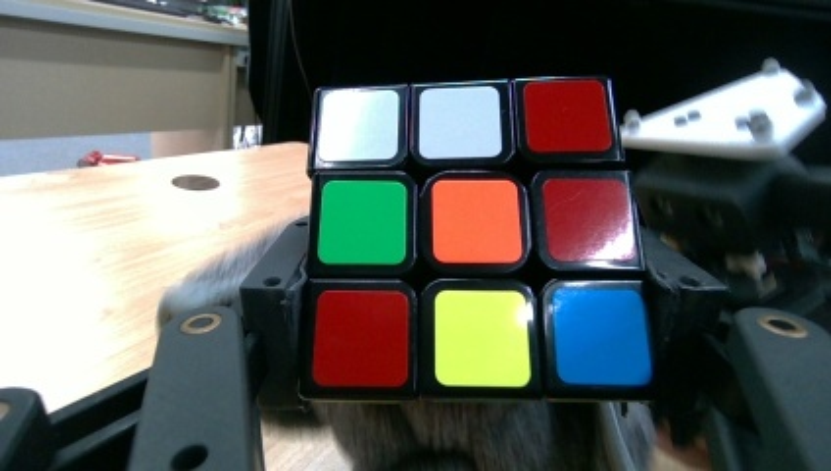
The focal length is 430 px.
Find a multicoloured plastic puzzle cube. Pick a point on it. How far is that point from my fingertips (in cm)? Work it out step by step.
Where the fingertips would meet: pixel (453, 243), depth ≈ 11.2 cm
Multicoloured plastic puzzle cube: pixel (475, 301), depth ≈ 7.7 cm
Ahead = object depth − fingertip depth = 7.7 − 11.2 = -3.5 cm
Right of the fingertips ≈ 0.1 cm
Down from the fingertips ≈ 1.0 cm
Total distance = √(ahead² + right² + down²) = √((-3.5)² + 0.1² + 1.0²) = 3.6 cm
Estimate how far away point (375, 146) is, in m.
0.085
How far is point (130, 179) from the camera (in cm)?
44.1
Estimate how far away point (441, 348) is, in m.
0.075
